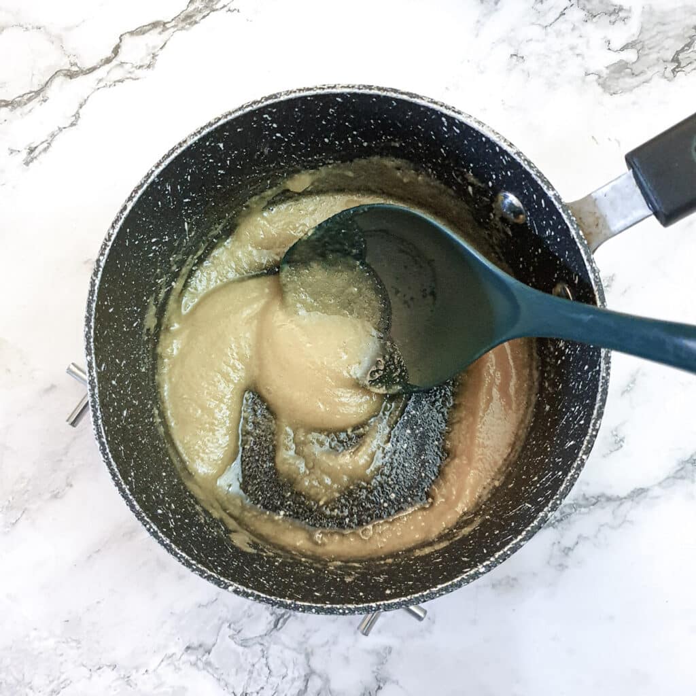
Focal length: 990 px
In this photo, of the pan rim and the spot at pixel [159, 342], the one closer to the camera is the pan rim.
Measured from the camera, the pan interior is 0.337 m away.
The spot at pixel [628, 138] appears at a camera distance of 0.340 m.
Measured from the camera, the spot at pixel [252, 301] is 0.340 m away.
